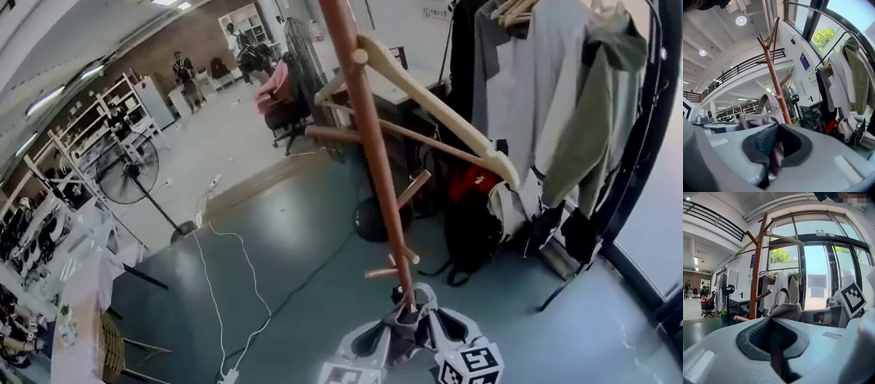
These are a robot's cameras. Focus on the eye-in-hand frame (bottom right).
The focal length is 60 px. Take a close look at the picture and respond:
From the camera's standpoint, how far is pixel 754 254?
5.125 feet

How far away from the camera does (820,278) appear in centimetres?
124.8

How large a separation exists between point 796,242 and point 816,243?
66.15 inches

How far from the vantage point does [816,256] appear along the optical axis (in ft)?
4.241

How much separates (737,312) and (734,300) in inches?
12.97

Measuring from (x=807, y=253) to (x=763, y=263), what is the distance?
1201 mm

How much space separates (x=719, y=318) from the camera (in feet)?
4.076

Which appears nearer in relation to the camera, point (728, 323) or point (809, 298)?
point (728, 323)

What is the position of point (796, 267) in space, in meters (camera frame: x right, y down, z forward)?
(0.328, -0.380, 1.080)

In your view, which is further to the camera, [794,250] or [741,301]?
[794,250]

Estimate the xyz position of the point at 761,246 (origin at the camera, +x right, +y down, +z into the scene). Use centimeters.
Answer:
(-8.7, -21.9, 26.0)

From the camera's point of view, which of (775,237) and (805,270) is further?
(805,270)

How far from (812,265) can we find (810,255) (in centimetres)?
29.5

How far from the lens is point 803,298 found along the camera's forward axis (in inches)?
39.85

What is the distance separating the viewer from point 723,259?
219.9cm

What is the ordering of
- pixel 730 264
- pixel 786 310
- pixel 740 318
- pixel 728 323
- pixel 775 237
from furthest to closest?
1. pixel 730 264
2. pixel 728 323
3. pixel 775 237
4. pixel 740 318
5. pixel 786 310

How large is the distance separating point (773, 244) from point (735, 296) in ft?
6.741

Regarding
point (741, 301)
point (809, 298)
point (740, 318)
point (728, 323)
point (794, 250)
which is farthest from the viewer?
point (794, 250)

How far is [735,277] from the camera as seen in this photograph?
1.716 m

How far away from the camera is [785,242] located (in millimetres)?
1497

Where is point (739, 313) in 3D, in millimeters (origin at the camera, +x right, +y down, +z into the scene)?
(-887, 605, 1110)

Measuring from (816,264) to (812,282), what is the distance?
0.466 metres

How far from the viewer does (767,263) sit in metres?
1.657
